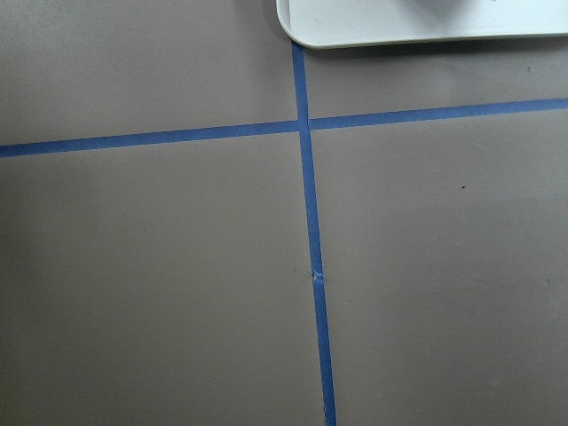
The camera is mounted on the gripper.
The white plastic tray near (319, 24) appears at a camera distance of 35.9 cm.
